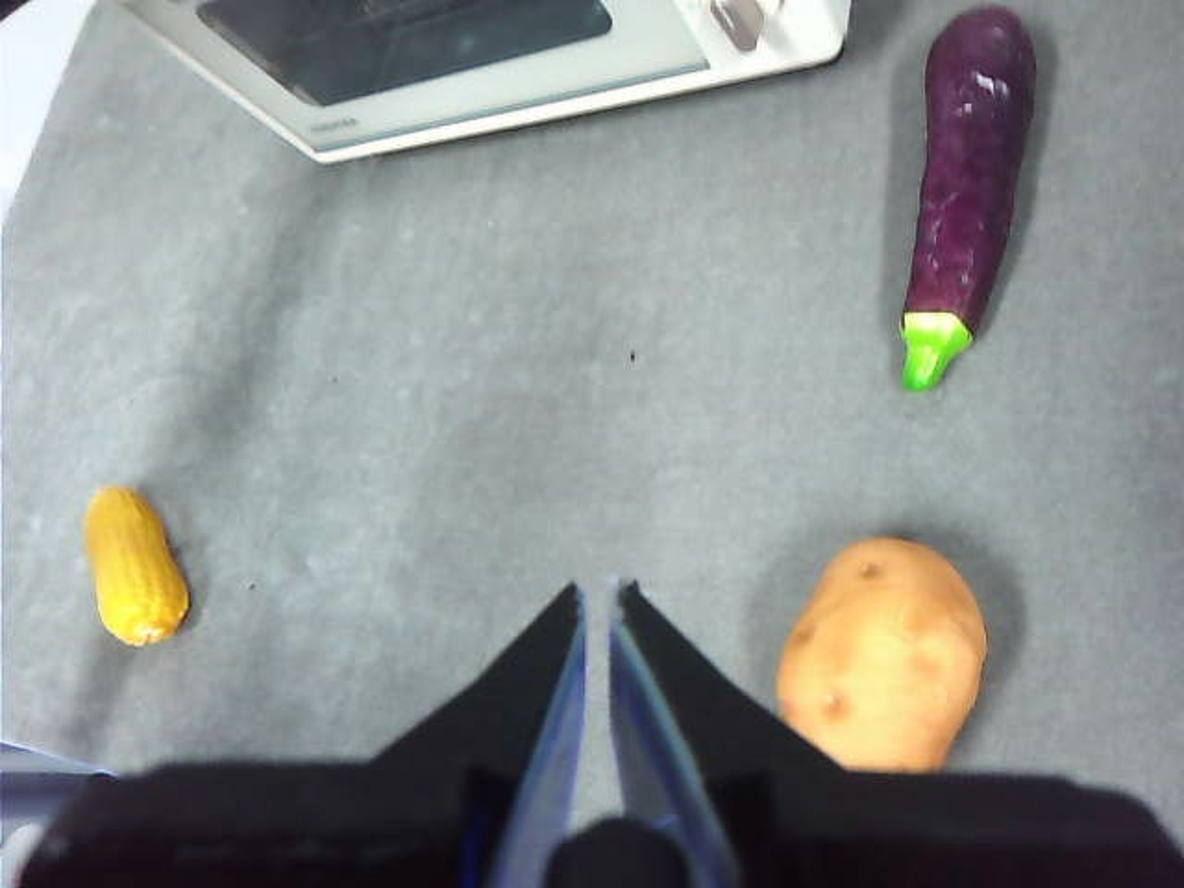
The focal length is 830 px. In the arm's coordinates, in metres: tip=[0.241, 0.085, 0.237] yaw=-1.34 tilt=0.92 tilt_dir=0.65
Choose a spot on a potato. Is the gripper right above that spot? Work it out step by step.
Potato: pixel (883, 652)
Spot straight below the gripper: (849, 724)
Gap right in the picture: about 0.014 m
Gap up in the picture: about 0.021 m
Picture right, in the arm's axes = (cos(yaw), sin(yaw)) = (cos(-1.34), sin(-1.34)) = (0.229, -0.973)
Picture up, in the arm's axes = (-sin(yaw), cos(yaw)) = (0.973, 0.229)
Move = gap right * picture right + gap up * picture up = 0.014 * (0.229, -0.973) + 0.021 * (0.973, 0.229) = (0.024, -0.009) m
Goal = tip + move = (0.241, 0.085) + (0.024, -0.009) = (0.265, 0.076) m
Distance to move = sqrt(0.024^2 + (-0.009)^2) = 0.026 m
Lined up (within 0.02 m)? 0.026 >= 0.02, so no
